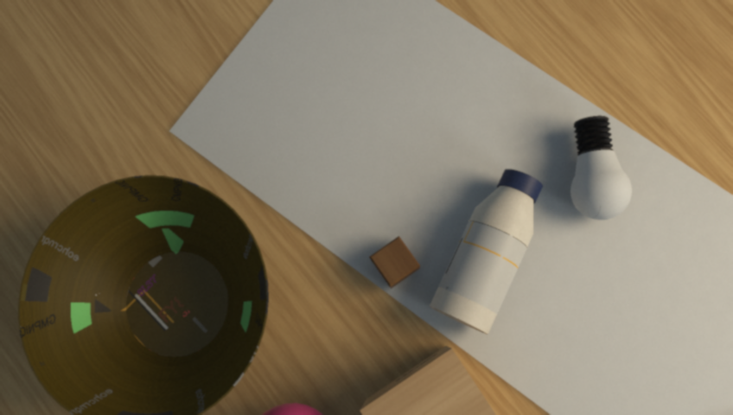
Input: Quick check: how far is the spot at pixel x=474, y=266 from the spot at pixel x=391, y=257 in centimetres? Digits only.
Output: 6.0
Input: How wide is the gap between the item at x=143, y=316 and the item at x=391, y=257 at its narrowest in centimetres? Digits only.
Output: 7.8
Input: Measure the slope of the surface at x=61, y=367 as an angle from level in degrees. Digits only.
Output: 61
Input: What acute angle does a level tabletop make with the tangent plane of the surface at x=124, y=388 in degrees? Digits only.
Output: 56
